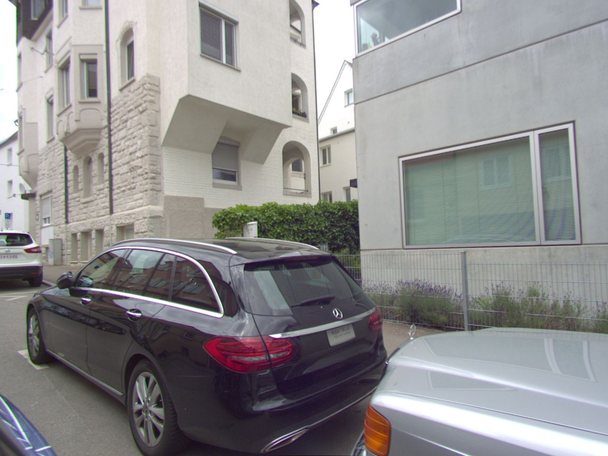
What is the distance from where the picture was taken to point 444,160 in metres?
6.44

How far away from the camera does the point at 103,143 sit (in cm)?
1355

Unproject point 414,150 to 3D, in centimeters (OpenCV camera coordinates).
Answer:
(199, -136, 681)

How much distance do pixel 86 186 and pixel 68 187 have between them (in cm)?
176

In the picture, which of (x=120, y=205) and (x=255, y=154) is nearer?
(x=120, y=205)

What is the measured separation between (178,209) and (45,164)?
443 inches

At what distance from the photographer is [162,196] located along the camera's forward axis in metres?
11.4

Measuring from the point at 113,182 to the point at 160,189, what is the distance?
104 inches

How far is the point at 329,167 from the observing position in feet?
84.0

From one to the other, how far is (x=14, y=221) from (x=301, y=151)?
1167 inches

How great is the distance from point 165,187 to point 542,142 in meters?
9.76

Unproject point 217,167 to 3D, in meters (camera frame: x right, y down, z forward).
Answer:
(-2.95, -2.02, 13.07)

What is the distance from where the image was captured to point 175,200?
11618 mm

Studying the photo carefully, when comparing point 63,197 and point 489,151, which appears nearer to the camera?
point 489,151

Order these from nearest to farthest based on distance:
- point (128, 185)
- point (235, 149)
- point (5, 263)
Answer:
point (5, 263), point (128, 185), point (235, 149)

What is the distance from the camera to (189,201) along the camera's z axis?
12.0 m

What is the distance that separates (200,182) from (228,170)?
136 centimetres

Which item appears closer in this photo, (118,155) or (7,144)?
(118,155)

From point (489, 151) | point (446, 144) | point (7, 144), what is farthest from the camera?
point (7, 144)

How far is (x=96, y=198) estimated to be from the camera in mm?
14026

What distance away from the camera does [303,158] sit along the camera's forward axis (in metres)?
16.9

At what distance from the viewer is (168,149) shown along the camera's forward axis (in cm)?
1161

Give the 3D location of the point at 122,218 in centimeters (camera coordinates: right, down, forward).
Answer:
(-575, -28, 1219)
